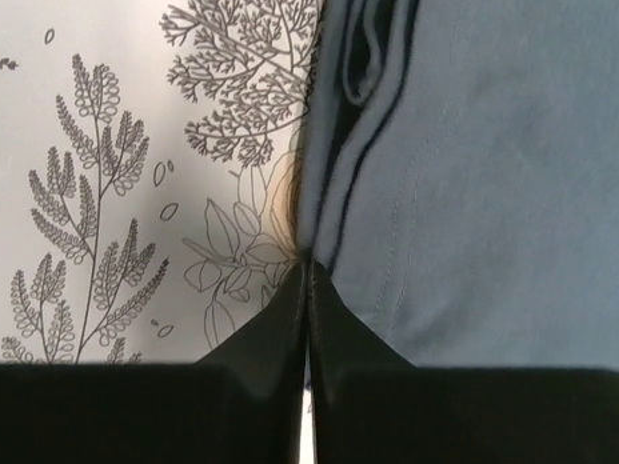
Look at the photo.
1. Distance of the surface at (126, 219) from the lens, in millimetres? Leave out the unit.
134
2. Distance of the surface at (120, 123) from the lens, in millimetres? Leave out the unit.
126
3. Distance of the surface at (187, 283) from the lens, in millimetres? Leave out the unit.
144
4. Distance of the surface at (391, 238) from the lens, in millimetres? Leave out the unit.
153
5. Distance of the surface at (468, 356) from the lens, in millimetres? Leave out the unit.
178
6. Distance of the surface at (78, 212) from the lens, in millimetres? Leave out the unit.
129
